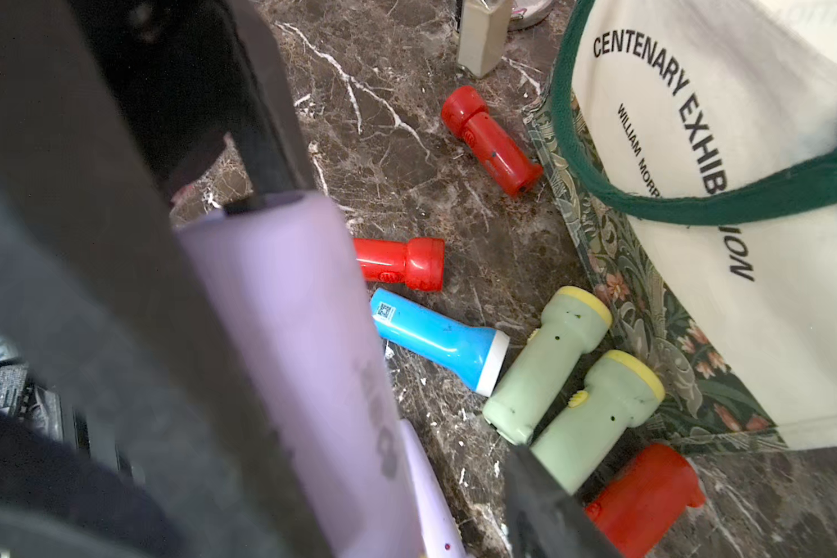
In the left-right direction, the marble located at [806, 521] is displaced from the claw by 11.6 in right.
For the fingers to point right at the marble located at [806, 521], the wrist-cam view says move down.
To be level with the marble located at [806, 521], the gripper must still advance 3.8 in.
